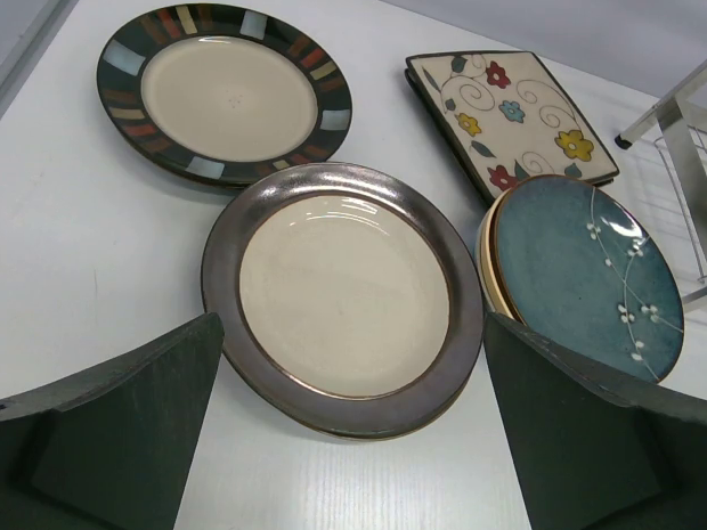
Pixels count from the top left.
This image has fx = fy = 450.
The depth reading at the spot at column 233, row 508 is 11.2 in.
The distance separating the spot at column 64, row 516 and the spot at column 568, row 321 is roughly 15.6 in.
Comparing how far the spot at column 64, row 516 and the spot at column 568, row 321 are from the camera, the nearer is the spot at column 64, row 516.
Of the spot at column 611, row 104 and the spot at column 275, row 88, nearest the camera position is the spot at column 275, row 88.
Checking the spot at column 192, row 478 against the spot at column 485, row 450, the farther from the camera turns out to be the spot at column 485, row 450.
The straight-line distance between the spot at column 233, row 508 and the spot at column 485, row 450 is 7.6 in.
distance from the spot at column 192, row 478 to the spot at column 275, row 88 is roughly 13.7 in
